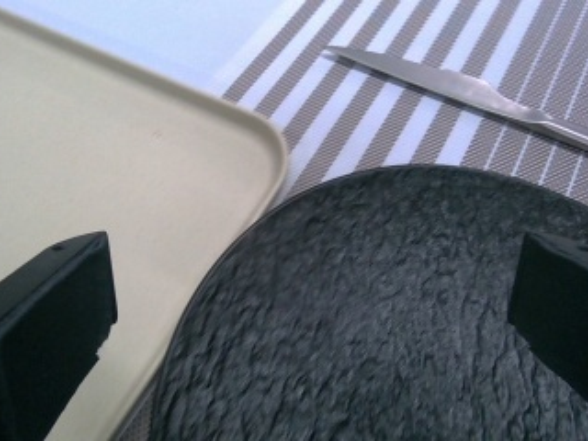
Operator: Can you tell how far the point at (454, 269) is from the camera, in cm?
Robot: About 16.7 centimetres
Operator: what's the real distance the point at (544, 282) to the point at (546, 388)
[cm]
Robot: About 8.9 centimetres
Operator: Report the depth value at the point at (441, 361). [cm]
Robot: About 15.3 centimetres
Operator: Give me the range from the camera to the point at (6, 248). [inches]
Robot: About 7.6 inches
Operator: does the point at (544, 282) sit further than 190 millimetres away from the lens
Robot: No
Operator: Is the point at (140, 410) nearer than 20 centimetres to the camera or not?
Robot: Yes
